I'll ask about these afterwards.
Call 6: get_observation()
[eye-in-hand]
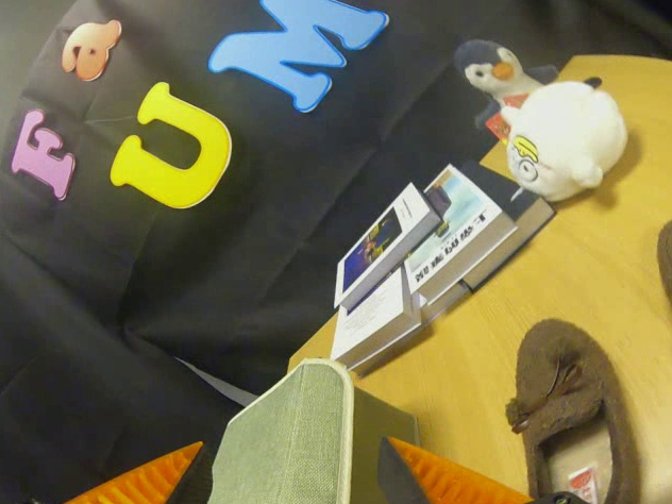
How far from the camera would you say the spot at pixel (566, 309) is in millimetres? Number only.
288
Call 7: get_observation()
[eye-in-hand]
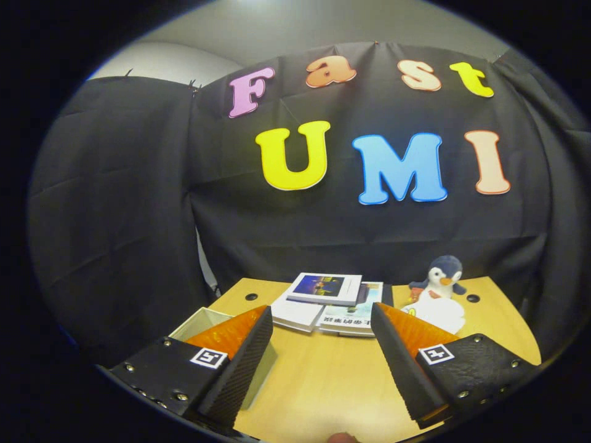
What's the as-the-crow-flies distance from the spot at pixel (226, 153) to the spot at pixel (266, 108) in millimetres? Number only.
314
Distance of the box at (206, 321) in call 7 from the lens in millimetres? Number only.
443
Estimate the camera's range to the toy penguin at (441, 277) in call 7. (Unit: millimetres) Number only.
423
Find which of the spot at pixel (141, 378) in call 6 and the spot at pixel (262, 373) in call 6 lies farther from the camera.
spot at pixel (262, 373) in call 6
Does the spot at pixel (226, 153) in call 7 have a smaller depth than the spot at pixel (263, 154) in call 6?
no
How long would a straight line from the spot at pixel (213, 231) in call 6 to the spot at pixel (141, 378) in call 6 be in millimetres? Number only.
517
